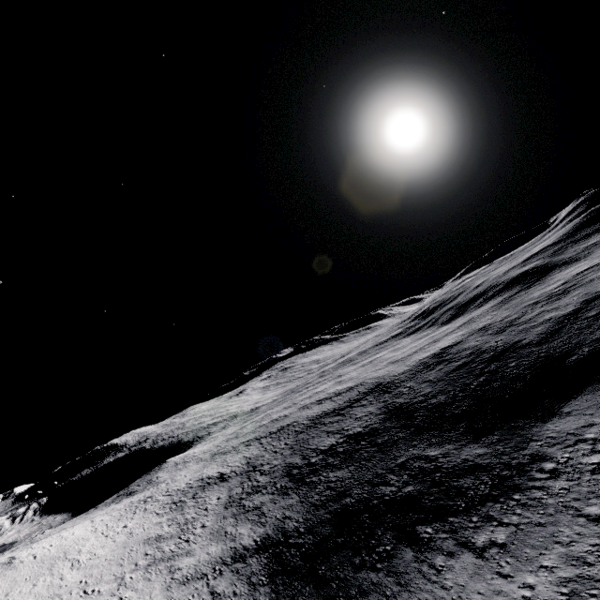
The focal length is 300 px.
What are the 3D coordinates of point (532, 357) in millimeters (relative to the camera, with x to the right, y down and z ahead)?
(34466, 8564, 44562)

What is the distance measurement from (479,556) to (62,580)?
56285 millimetres

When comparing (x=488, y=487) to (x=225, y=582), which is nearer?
(x=488, y=487)

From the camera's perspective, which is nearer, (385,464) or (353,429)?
(385,464)

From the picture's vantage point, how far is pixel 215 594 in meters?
34.7

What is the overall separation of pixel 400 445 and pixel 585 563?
2733 cm

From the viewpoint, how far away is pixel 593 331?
40.3 metres

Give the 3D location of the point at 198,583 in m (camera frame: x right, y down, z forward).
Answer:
(-12.56, 35.01, 37.03)

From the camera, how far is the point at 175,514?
56.6 metres

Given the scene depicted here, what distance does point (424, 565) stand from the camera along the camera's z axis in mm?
25891

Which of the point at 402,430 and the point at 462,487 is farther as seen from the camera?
the point at 402,430

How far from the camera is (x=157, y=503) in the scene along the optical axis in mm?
64625

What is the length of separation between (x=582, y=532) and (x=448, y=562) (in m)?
10.2

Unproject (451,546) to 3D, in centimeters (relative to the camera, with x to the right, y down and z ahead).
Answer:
(1314, 2135, 2603)

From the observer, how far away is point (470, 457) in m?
34.9

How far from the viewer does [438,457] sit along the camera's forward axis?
38.0 meters

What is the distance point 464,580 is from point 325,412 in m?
57.3

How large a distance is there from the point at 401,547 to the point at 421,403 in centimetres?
2772

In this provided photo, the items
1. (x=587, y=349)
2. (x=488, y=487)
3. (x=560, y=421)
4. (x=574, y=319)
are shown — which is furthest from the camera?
(x=574, y=319)

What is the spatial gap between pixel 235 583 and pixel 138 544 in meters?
24.8

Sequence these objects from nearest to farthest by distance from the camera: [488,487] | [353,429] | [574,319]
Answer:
[488,487] → [574,319] → [353,429]

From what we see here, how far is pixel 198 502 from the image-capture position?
58719 millimetres

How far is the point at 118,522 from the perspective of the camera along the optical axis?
196 ft
